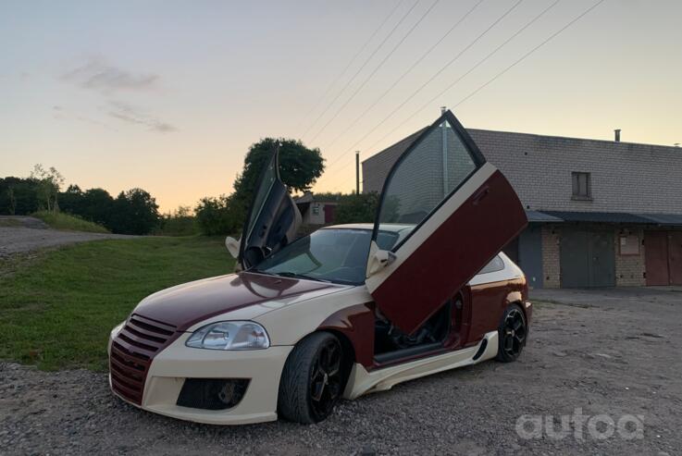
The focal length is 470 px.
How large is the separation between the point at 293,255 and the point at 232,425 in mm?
1923

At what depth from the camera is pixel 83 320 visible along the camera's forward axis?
610 centimetres

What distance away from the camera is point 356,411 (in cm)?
353

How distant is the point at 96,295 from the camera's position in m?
8.16

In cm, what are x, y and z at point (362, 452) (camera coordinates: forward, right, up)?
(292, 13, -140)

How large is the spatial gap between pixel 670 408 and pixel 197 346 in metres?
3.80

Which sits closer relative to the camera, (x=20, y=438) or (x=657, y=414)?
(x=20, y=438)

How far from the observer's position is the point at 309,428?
3.17m

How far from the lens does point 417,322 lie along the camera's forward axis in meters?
3.78

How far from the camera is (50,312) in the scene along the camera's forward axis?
6.43 m

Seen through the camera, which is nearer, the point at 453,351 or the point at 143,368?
the point at 143,368

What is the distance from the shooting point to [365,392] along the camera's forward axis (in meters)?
3.60

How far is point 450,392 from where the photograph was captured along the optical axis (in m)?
4.06

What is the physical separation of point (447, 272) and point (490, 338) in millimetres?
1395

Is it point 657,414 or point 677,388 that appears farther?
point 677,388

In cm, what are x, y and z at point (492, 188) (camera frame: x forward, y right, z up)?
(386, 124, 33)

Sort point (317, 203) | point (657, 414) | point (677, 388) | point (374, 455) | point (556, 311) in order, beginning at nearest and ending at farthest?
point (374, 455) → point (657, 414) → point (677, 388) → point (556, 311) → point (317, 203)

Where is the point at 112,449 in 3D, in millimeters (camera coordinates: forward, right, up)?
(2832, -1375, -1331)

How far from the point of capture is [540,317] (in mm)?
8664

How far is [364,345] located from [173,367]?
55.0 inches

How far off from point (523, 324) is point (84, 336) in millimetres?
4957

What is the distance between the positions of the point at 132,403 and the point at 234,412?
28.2 inches

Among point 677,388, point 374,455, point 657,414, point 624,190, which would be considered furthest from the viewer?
point 624,190
